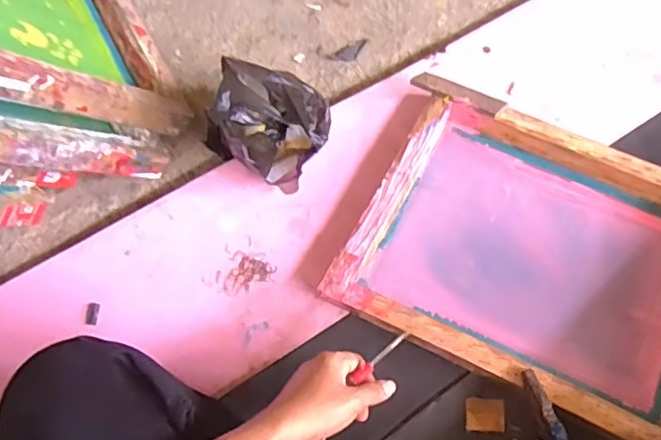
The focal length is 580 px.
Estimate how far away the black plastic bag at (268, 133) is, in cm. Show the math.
Opposite edges: (217, 89), (323, 147)
True size ≈ 15.2 cm
Size in pixels = sqrt((323 - 217)^2 + (147 - 89)^2) = 121 px
Distance from the camera = focal length * true size / size in pixels = 580 * 15.2 / 121 = 72.9 cm
